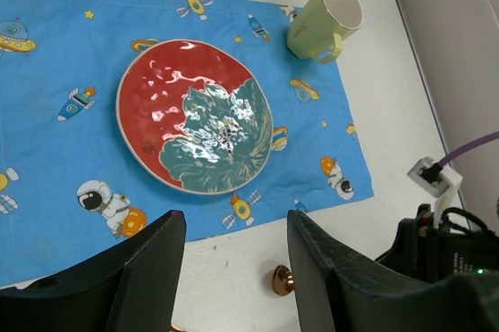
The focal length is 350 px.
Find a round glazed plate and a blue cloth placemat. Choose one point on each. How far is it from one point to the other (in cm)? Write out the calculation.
Round glazed plate: pixel (194, 112), depth ≈ 46.9 cm
Blue cloth placemat: pixel (49, 39), depth ≈ 40.8 cm
Difference across the image ≈ 17.9 cm
Depth difference = 46.9 - 40.8 = 6.1 cm
Straight-line distance = sqrt(difference across the image^2 + depth difference^2) = sqrt(17.9^2 + 6.1^2) = 18.9 cm
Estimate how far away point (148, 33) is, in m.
0.472
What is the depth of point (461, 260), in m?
0.346
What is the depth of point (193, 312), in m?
0.418
